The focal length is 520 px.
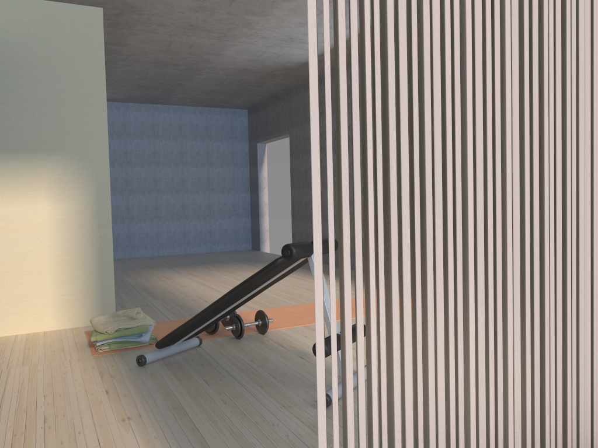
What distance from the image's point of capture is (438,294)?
1.12m

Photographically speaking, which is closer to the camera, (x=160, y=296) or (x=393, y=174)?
(x=393, y=174)

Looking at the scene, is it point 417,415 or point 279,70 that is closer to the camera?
point 417,415

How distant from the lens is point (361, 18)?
105 cm

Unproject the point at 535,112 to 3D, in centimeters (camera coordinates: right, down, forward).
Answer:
(57, -27, 124)

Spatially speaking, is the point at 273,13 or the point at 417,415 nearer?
the point at 417,415

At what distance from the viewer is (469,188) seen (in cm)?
115

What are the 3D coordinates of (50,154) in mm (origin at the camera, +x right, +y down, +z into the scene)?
(-1899, -529, 3958)

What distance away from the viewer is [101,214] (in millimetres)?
4131

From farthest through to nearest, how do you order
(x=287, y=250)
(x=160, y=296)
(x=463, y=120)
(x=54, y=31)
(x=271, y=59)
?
(x=271, y=59), (x=160, y=296), (x=54, y=31), (x=287, y=250), (x=463, y=120)

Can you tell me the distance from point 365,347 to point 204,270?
438cm

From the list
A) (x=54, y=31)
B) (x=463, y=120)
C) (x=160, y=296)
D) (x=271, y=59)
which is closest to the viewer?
(x=463, y=120)

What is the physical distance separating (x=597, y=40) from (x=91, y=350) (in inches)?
128

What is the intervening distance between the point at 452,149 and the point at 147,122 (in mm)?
8926

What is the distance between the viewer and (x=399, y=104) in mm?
1067

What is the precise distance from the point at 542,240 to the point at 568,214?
105mm

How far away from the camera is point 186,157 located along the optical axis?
31.8 ft

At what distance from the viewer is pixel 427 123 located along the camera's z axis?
109cm

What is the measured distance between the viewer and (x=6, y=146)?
3829 mm

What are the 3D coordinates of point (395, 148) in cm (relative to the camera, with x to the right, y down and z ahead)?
(20, -15, 105)

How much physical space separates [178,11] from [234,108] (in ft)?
16.8

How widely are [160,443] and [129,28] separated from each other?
4509 mm

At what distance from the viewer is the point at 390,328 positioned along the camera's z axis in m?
1.09
